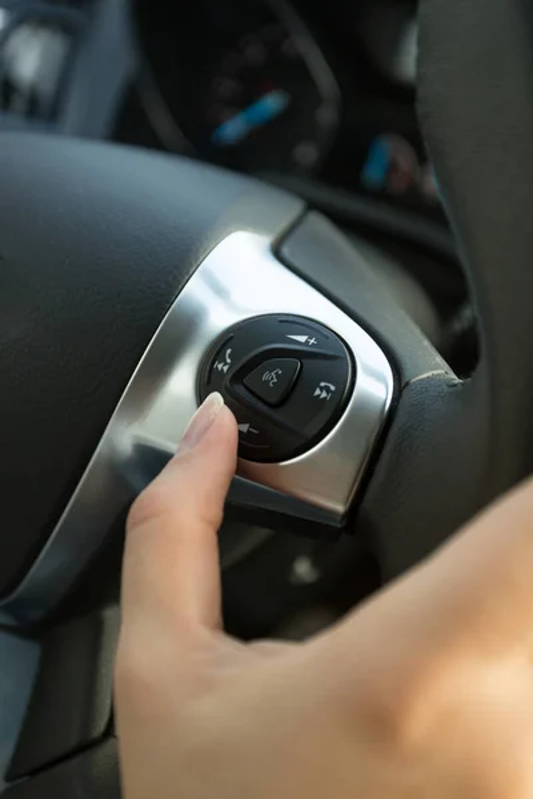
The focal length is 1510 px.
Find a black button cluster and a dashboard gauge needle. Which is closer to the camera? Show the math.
Black button cluster: pixel (280, 384), depth ≈ 36.5 cm
Dashboard gauge needle: pixel (251, 119), depth ≈ 70.1 cm
Compare the depths: 36.5 < 70.1
Closer to the camera: black button cluster
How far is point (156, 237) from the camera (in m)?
0.399
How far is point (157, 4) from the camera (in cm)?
66.9
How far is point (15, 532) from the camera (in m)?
0.386
